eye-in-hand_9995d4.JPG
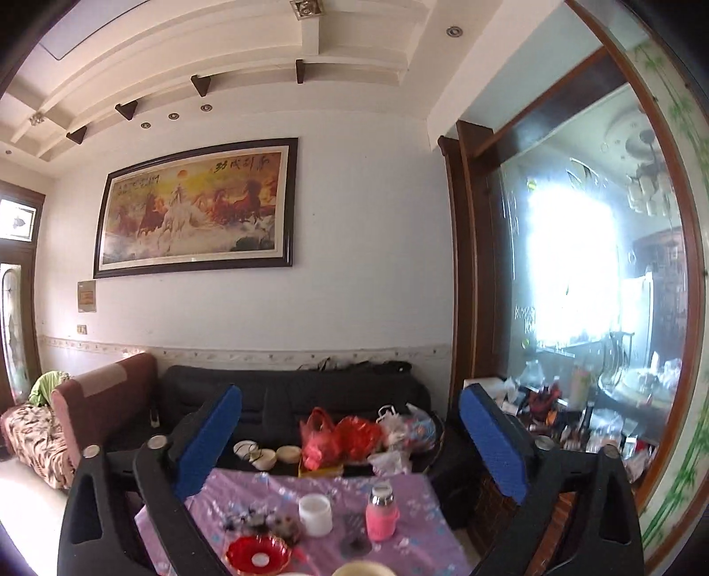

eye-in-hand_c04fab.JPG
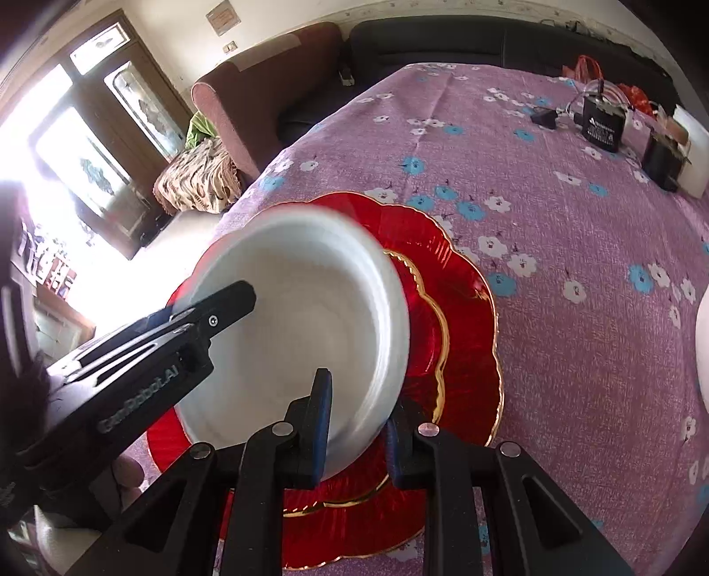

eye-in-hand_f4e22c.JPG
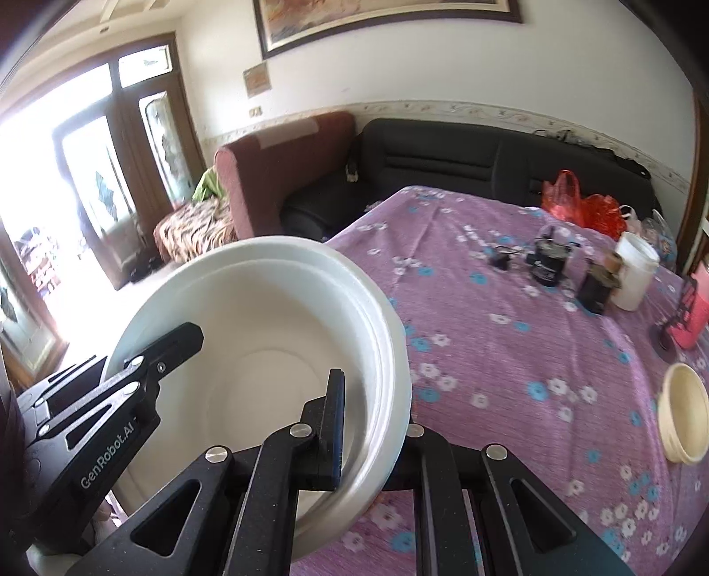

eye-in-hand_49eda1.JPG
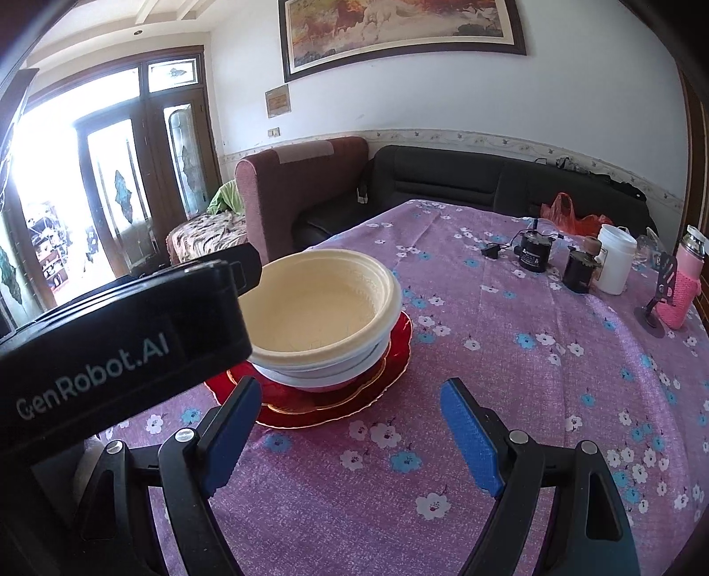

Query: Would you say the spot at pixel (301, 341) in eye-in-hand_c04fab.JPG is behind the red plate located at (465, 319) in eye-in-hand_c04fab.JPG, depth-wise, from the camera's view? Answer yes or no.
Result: yes
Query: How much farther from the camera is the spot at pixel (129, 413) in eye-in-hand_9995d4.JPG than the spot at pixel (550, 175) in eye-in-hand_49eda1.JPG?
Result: 0.21 m
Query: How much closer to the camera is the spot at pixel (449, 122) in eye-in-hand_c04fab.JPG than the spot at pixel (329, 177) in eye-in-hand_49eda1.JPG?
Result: 1.31 m
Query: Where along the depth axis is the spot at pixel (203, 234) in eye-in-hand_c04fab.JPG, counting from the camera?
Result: 1.76 m
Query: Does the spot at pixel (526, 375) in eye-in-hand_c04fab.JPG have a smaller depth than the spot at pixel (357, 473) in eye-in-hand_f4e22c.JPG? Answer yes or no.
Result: no
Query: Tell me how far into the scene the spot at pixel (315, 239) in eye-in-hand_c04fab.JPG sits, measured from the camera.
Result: 0.14 m
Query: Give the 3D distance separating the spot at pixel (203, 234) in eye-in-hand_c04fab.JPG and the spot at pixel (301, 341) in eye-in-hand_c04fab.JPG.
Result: 2.00 m
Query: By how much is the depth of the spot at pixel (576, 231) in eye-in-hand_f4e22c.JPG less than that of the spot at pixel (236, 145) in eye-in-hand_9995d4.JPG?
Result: 1.36 m
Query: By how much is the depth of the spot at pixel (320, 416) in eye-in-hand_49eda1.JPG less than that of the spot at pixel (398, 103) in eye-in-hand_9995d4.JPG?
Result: 1.59 m
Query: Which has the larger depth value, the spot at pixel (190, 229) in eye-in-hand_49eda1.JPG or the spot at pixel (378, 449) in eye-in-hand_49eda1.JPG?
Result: the spot at pixel (190, 229) in eye-in-hand_49eda1.JPG
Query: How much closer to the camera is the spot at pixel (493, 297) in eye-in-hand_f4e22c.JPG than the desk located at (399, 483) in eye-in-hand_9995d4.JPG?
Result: 0.44 m
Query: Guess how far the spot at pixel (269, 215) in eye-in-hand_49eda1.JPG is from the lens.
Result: 1.34 m
